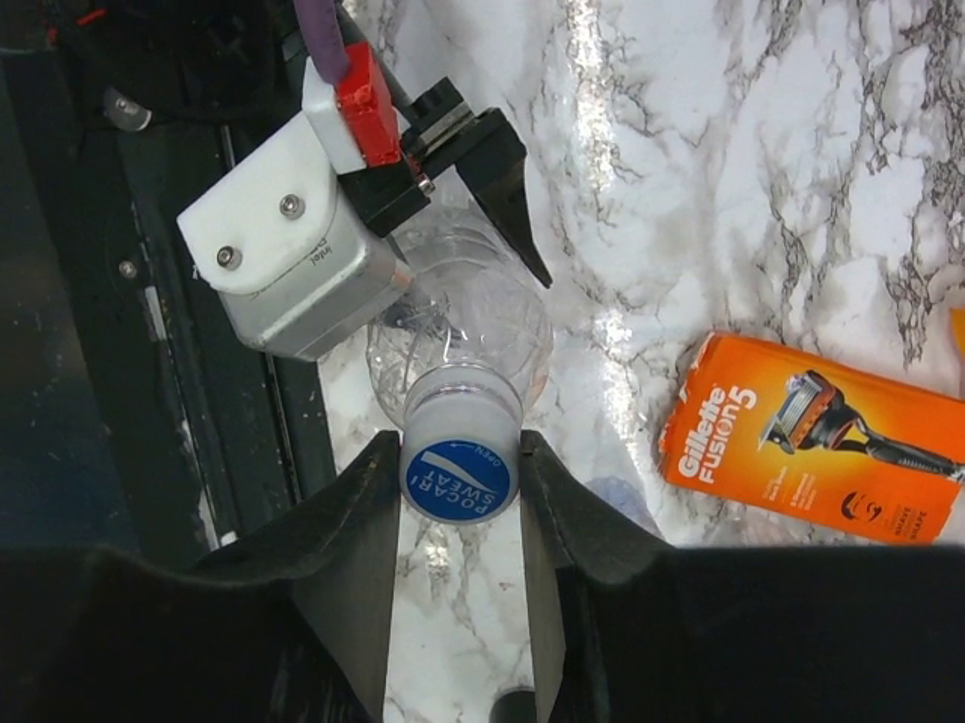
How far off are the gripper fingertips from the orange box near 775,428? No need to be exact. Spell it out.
two hundred eighty-two millimetres
